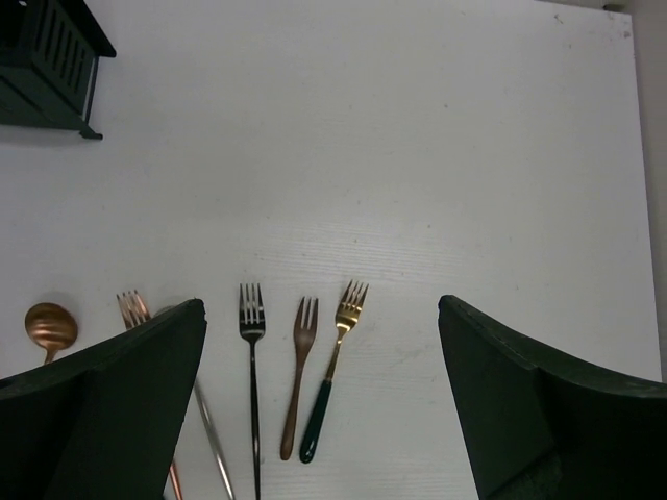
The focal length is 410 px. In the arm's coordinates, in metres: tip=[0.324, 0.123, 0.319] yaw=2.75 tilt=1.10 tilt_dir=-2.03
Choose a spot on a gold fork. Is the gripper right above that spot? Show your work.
Gold fork: at (352, 299)
Spot straight below the gripper: (301, 333)
Gap right in the picture ~ 0.055 m
Gap up in the picture ~ 0.035 m
Picture right, in the arm's axes = (cos(yaw), sin(yaw)) = (cos(2.75), sin(2.75)) = (-0.924, 0.382)
Picture up, in the arm's axes = (-sin(yaw), cos(yaw)) = (-0.382, -0.924)
Move = gap right * picture right + gap up * picture up = 0.055 * (-0.924, 0.382) + 0.035 * (-0.382, -0.924) = (-0.064, -0.011) m
New position = tip + move = (0.324, 0.123) + (-0.064, -0.011) = (0.260, 0.112) m
Length of the move = sqrt((-0.064)**2 + (-0.011)**2) = 0.065 m
Lined up (within 0.02 m)? 0.065 >= 0.02, so no
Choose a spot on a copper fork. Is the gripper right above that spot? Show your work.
Copper fork: at (304, 323)
Spot straight below the gripper: (301, 333)
Gap right in the picture ~ 0.003 m
Gap up in the picture ~ 0.010 m
Picture right, in the arm's axes = (cos(yaw), sin(yaw)) = (cos(2.75), sin(2.75)) = (-0.924, 0.382)
Picture up, in the arm's axes = (-sin(yaw), cos(yaw)) = (-0.382, -0.924)
Move = gap right * picture right + gap up * picture up = 0.003 * (-0.924, 0.382) + 0.010 * (-0.382, -0.924) = (-0.007, -0.008) m
New position = tip + move = (0.324, 0.123) + (-0.007, -0.008) = (0.317, 0.115) m
Length of the move = sqrt((-0.007)**2 + (-0.008)**2) = 0.011 m
Lined up (within 0.02 m)? 0.011 < 0.02, so yes
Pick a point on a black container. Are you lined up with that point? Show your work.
Black container: at (54, 42)
Spot straight below the gripper: (301, 333)
Gap right in the picture ~ -0.222 m
Gap up in the picture ~ 0.251 m
Picture right, in the arm's axes = (cos(yaw), sin(yaw)) = (cos(2.75), sin(2.75)) = (-0.924, 0.382)
Picture up, in the arm's axes = (-sin(yaw), cos(yaw)) = (-0.382, -0.924)
Move = gap right * picture right + gap up * picture up = -0.222 * (-0.924, 0.382) + 0.251 * (-0.382, -0.924) = (0.109, -0.317) m
New position = tip + move = (0.324, 0.123) + (0.109, -0.317) = (0.433, -0.194) m
Length of the move = sqrt(0.109**2 + (-0.317)**2) = 0.335 m
Lined up (within 0.02 m)? 0.335 >= 0.02, so no
